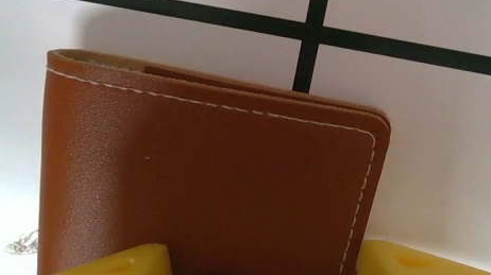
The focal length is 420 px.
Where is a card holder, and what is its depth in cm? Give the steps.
Location: (212, 169)
Edge pixels: (41, 195), (364, 234)
Apparent size = sqrt((364 - 41)^2 + (234 - 195)^2) = 325 px
Actual size: about 7.2 cm
Depth = focal length * actual size / apparent size = 420 * 7.2 / 325 = 9.3 cm
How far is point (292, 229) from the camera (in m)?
0.09
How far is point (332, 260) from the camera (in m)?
0.09
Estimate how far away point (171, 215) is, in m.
0.09
